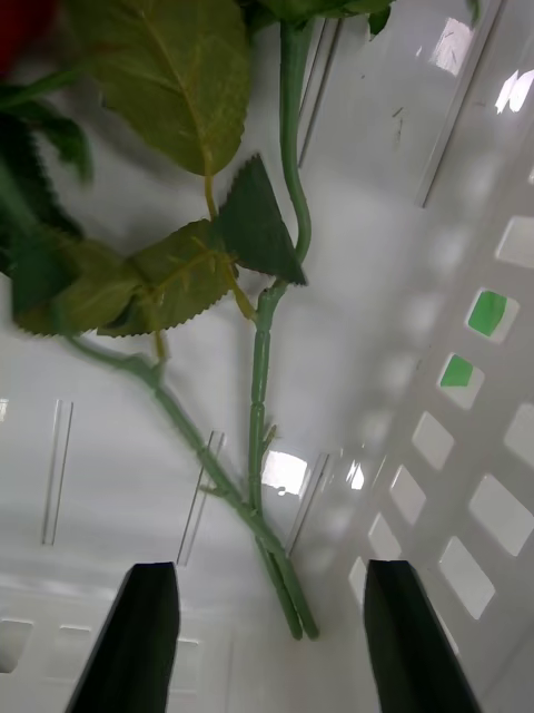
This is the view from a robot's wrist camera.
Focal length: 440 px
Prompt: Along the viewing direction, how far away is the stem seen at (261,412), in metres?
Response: Approximately 0.167 m

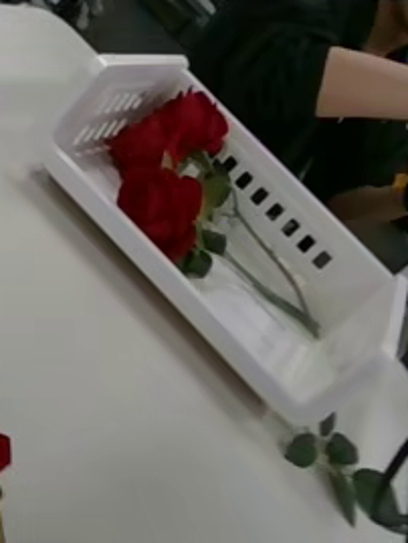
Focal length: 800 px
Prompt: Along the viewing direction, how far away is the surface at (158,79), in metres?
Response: Approximately 0.846 m

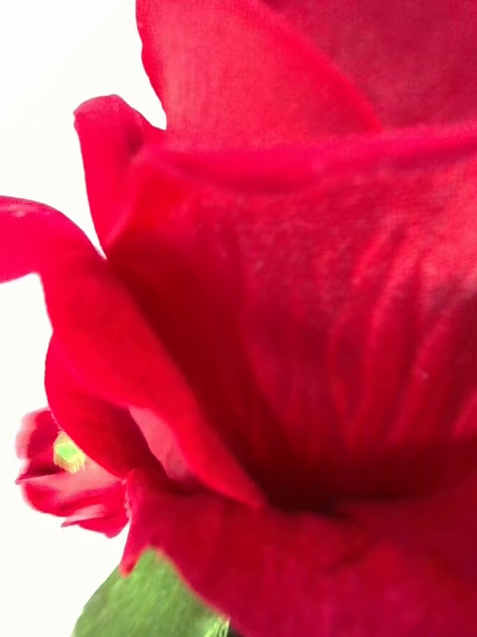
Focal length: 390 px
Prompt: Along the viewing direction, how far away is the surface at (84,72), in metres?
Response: Approximately 0.202 m

